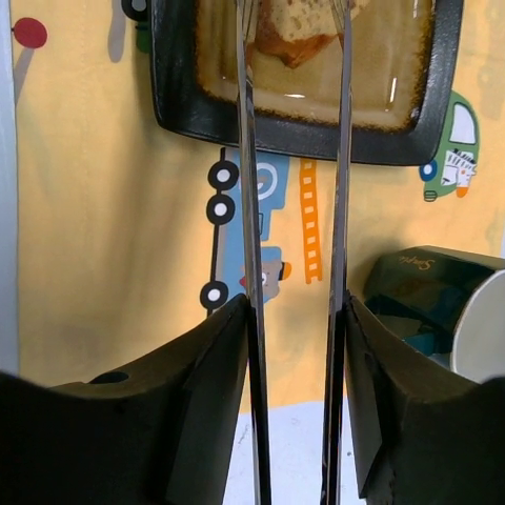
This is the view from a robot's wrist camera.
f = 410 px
Is the bread located at (293, 26) within 0.8in of the line the gripper points along? no
In the image, should the plate located at (293, 132) move up or down to reach the bread located at (293, 26)? up
